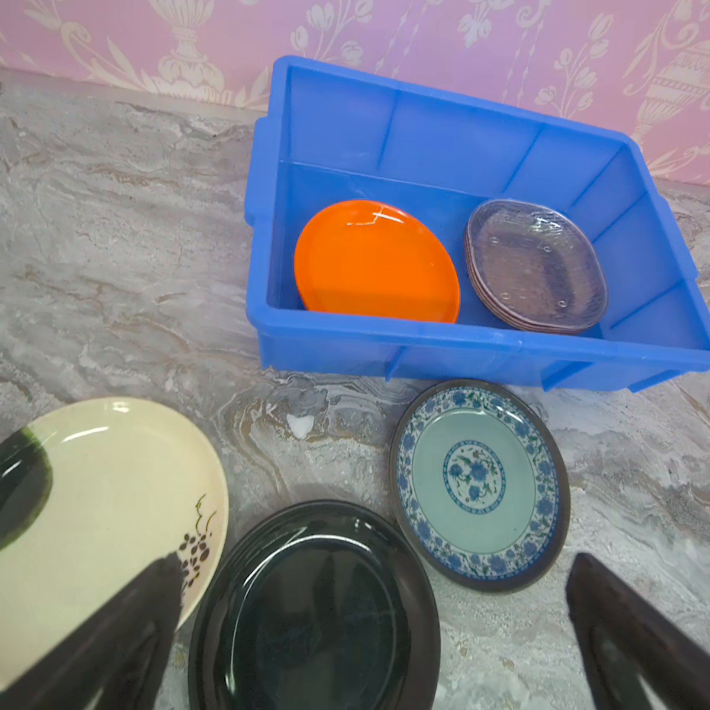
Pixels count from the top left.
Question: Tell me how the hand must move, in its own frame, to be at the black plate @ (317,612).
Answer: Left: 1.4 inches, then down: 6.6 inches, then forward: 3.7 inches.

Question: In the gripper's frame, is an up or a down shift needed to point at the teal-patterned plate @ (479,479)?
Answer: Down.

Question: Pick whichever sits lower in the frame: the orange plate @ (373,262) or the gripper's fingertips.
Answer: The gripper's fingertips.

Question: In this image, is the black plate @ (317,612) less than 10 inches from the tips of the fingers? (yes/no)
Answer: Yes.

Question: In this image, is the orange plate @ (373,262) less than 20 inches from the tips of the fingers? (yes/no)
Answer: Yes.

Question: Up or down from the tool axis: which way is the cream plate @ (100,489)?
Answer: Down.

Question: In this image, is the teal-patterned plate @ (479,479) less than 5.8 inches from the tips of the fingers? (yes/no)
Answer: No.

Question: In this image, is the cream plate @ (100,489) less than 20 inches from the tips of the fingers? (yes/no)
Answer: Yes.

